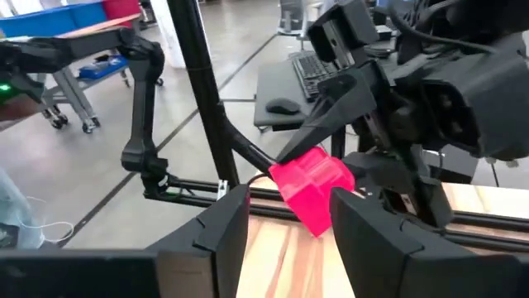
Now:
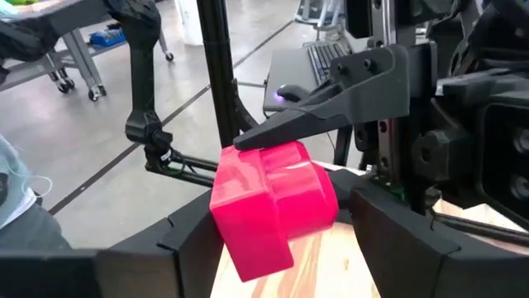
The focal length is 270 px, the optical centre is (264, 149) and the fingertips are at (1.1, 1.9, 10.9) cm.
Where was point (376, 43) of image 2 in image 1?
[342, 66]
